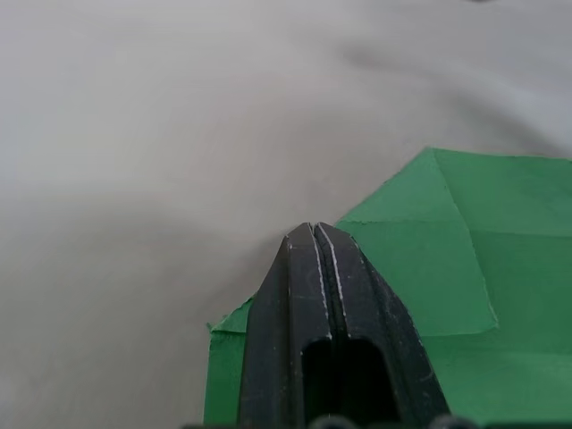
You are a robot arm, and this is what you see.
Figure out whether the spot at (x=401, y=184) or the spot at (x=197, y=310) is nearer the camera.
the spot at (x=197, y=310)

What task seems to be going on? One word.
Folding

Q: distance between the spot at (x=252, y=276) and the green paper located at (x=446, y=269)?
5.5cm

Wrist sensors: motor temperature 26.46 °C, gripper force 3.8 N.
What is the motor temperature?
The motor temperature is 26.46 °C.

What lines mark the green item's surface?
It has straight crease and fold lines across it.

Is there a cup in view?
No, there is no cup in view.

